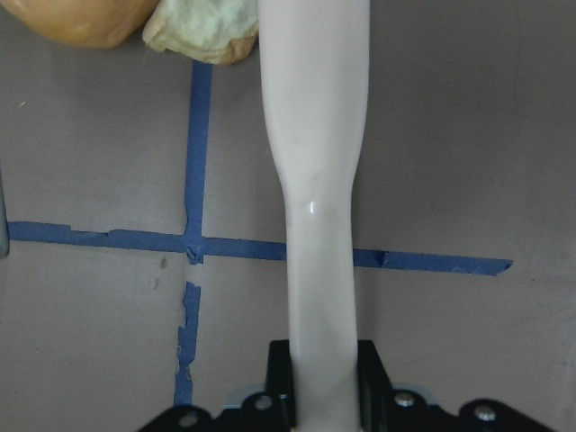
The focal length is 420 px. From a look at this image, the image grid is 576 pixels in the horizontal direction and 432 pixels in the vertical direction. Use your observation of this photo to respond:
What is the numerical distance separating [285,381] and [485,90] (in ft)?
0.627

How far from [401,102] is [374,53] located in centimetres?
2.9

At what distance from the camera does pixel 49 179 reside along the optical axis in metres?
0.212

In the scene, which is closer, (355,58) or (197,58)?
(355,58)

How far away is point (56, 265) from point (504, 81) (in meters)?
0.261

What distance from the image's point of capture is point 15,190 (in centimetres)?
21.1

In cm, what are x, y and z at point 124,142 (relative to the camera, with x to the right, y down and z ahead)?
(-8.4, -3.7, 21.3)

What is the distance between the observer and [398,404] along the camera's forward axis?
111mm

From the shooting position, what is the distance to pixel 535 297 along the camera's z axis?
25.1 cm

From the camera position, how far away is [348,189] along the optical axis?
0.153 metres

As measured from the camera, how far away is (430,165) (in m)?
0.233

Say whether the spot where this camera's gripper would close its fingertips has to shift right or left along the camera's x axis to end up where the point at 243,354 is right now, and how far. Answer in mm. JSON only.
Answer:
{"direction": "left", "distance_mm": 38}

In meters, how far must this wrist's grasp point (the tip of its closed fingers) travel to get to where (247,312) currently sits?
0.081

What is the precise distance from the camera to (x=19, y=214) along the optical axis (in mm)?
213

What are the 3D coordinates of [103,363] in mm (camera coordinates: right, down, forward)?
(-101, 80, 228)

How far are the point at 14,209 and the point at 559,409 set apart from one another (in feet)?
1.118

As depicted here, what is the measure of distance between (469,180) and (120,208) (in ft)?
0.627

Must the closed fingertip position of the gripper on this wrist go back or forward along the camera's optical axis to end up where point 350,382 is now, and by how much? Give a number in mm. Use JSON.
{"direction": "back", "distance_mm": 19}

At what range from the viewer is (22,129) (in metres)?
0.207

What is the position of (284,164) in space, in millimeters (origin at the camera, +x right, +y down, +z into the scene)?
(-2, -19, 151)

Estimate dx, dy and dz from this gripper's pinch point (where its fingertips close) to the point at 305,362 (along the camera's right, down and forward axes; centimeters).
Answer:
(-0.6, -0.8, -1.7)

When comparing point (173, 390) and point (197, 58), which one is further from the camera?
point (173, 390)

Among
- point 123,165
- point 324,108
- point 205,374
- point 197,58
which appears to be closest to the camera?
point 324,108

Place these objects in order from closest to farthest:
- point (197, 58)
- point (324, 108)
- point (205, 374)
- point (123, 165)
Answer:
point (324, 108)
point (197, 58)
point (123, 165)
point (205, 374)

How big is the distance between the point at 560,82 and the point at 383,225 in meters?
0.128

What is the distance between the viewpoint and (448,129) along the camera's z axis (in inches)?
9.09

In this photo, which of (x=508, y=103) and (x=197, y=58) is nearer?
(x=197, y=58)
